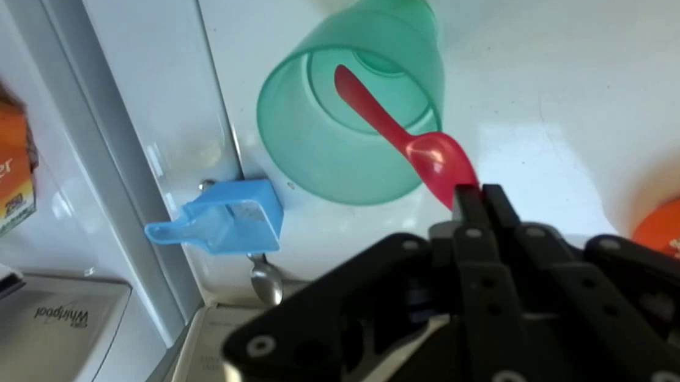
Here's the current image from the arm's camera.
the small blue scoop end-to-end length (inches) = 4
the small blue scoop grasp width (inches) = 3
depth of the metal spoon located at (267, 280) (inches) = 19
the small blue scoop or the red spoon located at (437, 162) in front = red spoon
